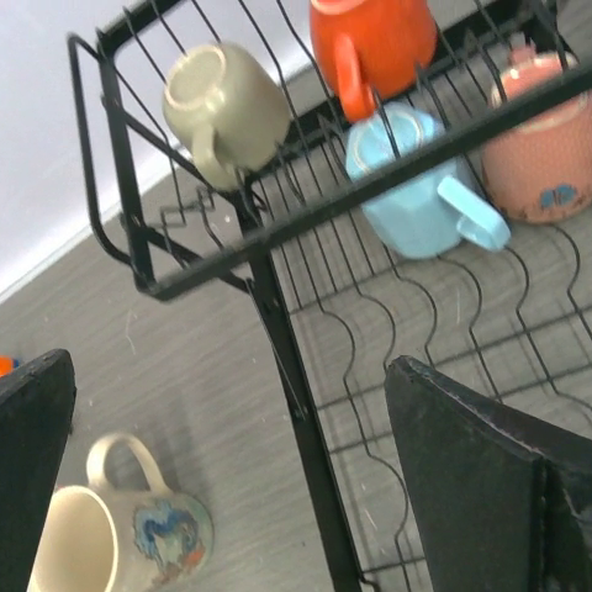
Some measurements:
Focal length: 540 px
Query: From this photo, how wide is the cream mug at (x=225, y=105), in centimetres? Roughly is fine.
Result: 6cm.
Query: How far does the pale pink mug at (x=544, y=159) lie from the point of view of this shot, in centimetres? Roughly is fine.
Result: 33cm.
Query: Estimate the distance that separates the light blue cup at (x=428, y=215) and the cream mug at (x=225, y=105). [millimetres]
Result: 169mm.
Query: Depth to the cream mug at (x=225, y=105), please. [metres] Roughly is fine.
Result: 0.29m.
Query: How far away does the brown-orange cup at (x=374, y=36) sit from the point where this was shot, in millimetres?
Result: 261mm.
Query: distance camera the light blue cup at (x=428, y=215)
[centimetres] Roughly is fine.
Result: 37cm.
